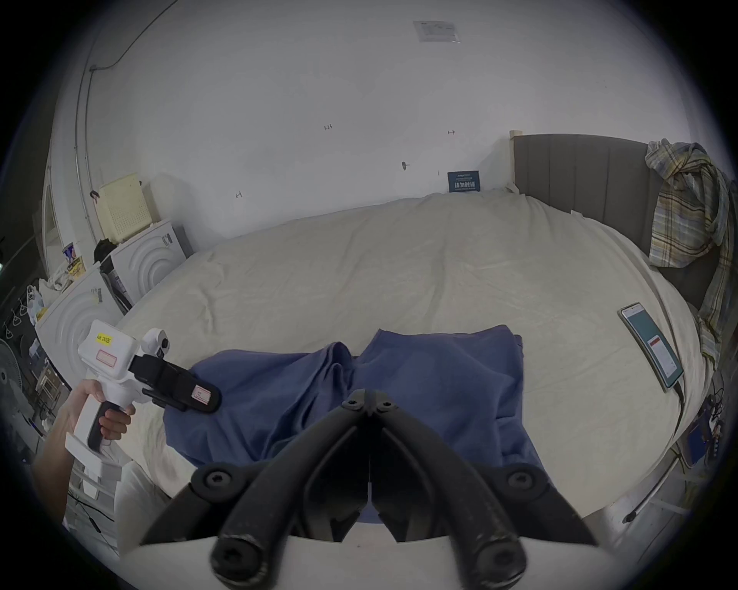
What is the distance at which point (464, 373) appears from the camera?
18.2 centimetres

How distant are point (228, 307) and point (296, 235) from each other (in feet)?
1.476

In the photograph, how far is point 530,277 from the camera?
31.4 cm

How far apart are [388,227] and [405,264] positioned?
0.254 m

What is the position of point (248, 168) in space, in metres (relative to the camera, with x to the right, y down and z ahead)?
(-0.696, -0.734, 0.998)

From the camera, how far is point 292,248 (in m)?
0.666

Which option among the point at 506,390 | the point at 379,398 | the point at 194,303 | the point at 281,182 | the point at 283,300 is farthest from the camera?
the point at 281,182

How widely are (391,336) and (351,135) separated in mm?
1070

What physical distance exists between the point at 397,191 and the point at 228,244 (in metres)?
0.948

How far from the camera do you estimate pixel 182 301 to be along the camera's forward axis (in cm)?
53.0

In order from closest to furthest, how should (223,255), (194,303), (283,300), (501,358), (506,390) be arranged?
1. (506,390)
2. (501,358)
3. (283,300)
4. (194,303)
5. (223,255)

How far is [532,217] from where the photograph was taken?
502 mm

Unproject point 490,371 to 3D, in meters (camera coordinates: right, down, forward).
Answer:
(0.113, 0.071, 0.176)

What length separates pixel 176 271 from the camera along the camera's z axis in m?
0.901

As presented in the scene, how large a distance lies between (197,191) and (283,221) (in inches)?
27.88

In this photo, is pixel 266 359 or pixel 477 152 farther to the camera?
pixel 477 152

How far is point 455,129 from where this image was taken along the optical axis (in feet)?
2.732

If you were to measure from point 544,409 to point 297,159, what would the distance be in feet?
4.258

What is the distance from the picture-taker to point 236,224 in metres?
1.196

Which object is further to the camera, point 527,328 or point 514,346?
point 527,328

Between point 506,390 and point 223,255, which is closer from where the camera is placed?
point 506,390

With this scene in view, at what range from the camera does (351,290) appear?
15.47 inches

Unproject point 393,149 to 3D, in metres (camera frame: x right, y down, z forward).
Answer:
(0.122, -0.728, 0.931)
